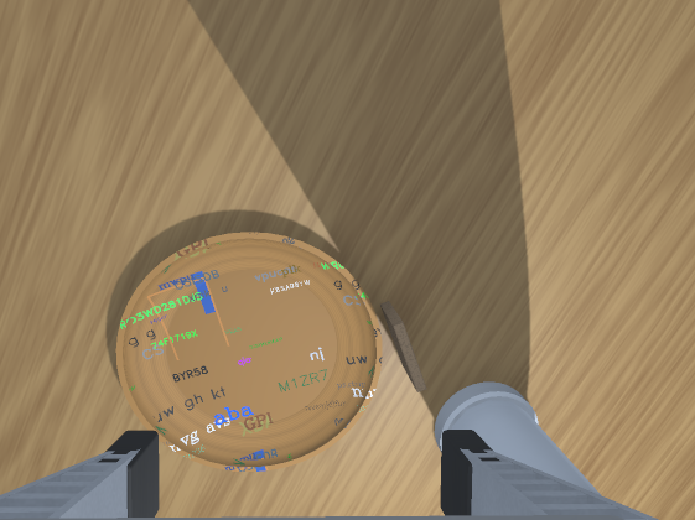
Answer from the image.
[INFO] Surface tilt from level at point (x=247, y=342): 0 degrees
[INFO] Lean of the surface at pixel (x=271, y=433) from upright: 67 degrees
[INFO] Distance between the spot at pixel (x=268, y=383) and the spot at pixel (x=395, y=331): 12 cm
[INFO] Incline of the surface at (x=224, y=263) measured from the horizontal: 23 degrees
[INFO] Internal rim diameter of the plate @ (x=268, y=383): 20 cm
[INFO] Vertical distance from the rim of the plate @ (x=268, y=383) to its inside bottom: 2 cm
